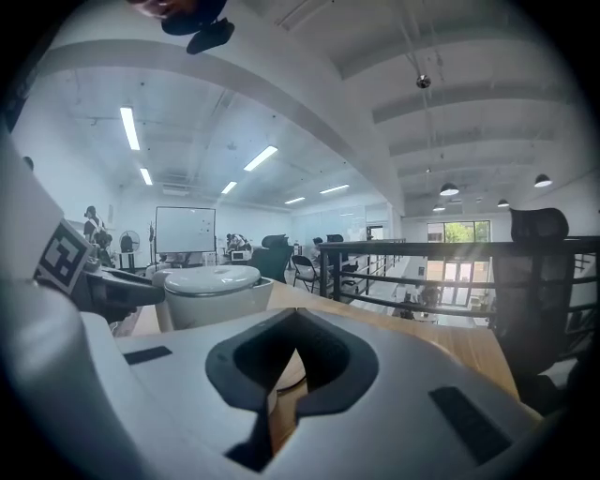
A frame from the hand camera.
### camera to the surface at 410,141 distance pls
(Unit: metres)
2.83 metres

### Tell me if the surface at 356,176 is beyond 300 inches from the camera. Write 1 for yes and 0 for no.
0

